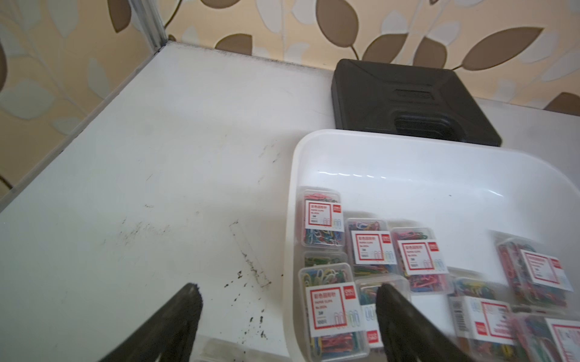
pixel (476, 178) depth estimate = 29.9 cm
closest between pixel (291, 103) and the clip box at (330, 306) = the clip box at (330, 306)
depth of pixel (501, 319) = 20.3 cm
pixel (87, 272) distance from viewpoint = 22.3 cm
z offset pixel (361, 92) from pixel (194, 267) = 9.0 cm
